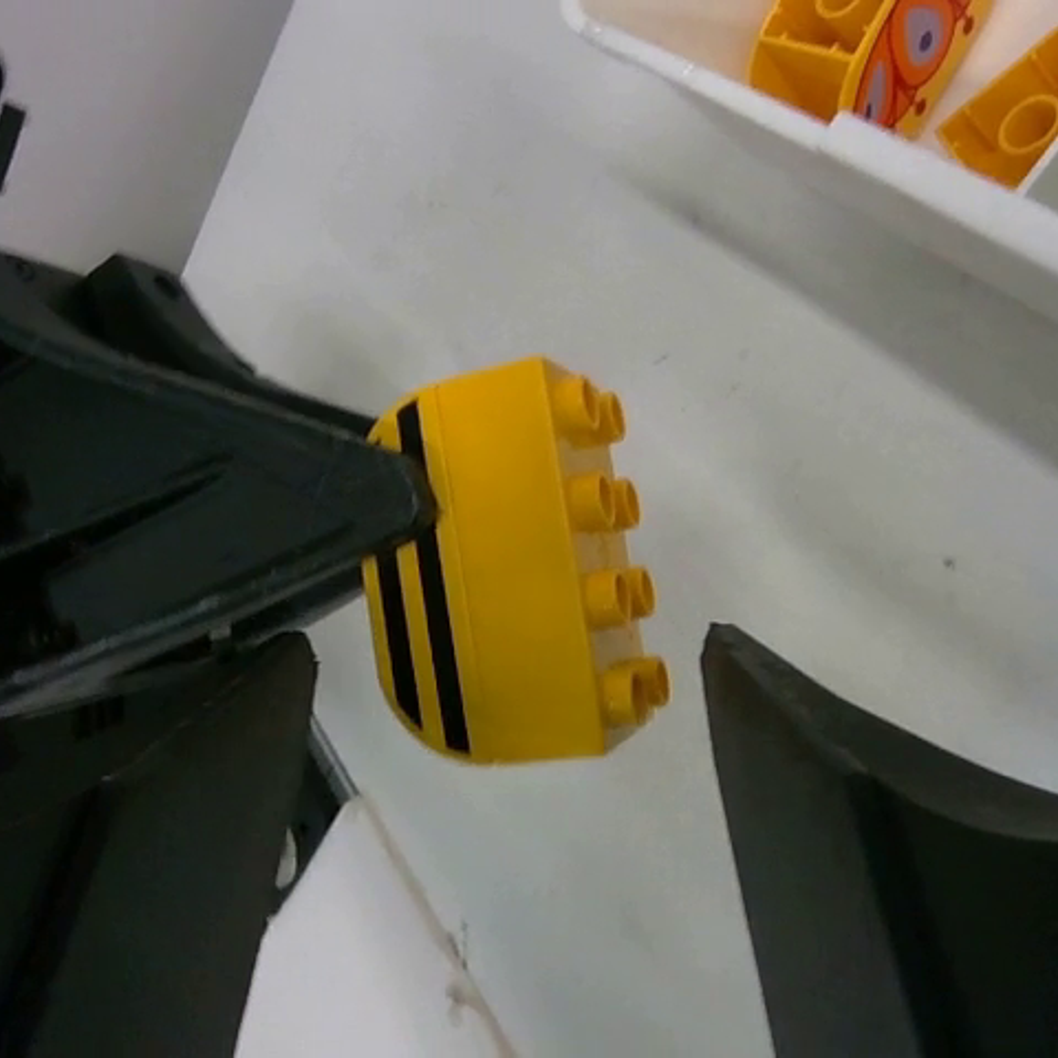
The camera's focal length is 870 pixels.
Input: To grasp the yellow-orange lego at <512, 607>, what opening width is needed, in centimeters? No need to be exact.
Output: 5
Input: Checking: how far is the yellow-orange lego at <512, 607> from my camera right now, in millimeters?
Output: 138
